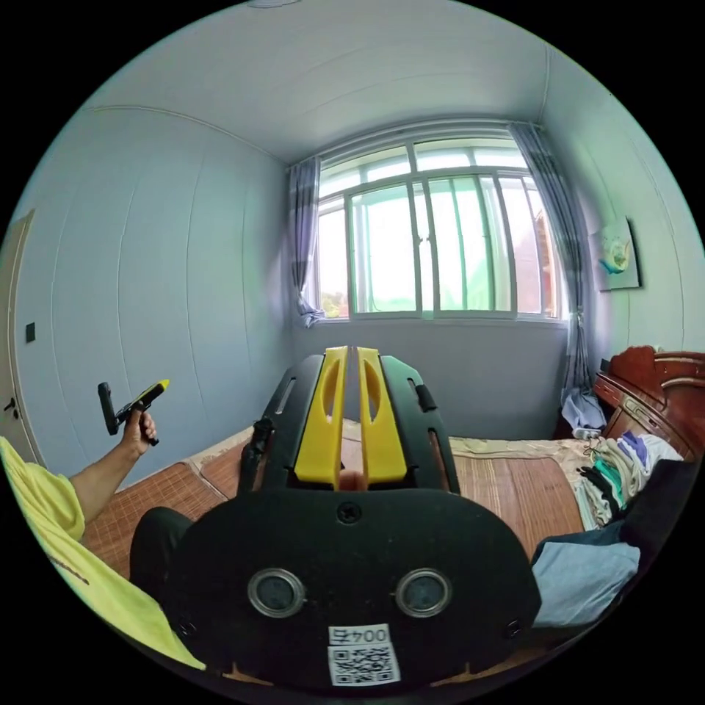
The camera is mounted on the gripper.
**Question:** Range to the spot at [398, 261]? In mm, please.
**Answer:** around 2004 millimetres

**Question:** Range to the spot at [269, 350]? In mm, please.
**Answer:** around 2285 millimetres

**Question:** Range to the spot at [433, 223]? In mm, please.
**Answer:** around 1741 millimetres

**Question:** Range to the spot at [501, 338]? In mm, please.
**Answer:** around 1590 millimetres

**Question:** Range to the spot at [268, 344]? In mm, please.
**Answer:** around 2261 millimetres

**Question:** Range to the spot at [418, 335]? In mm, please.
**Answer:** around 1938 millimetres

